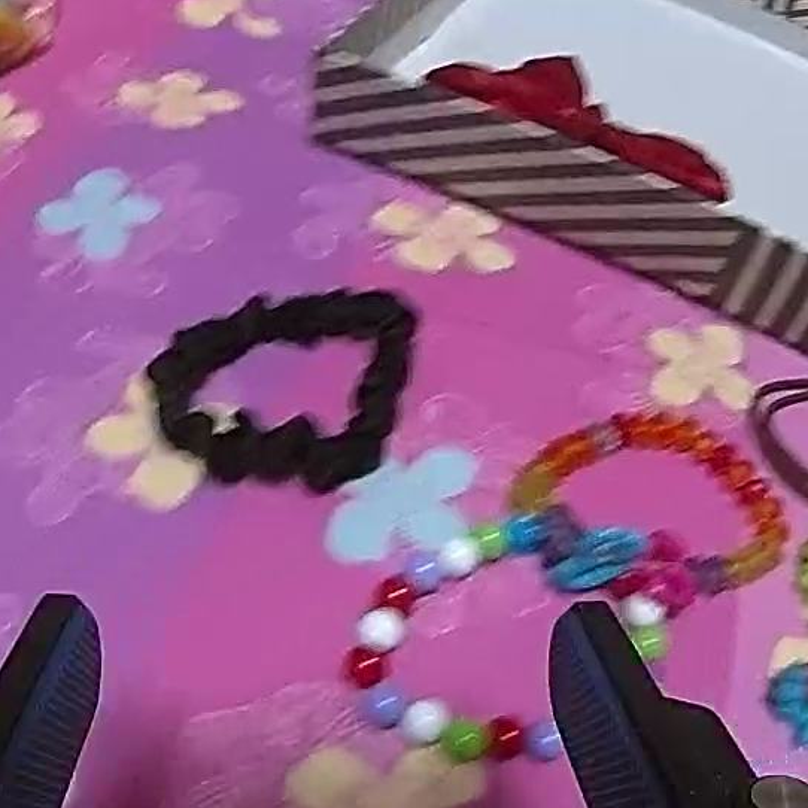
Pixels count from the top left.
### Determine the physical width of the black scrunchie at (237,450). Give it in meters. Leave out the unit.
0.064

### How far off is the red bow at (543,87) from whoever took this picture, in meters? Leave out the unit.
0.314

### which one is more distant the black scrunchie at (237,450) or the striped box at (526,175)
striped box

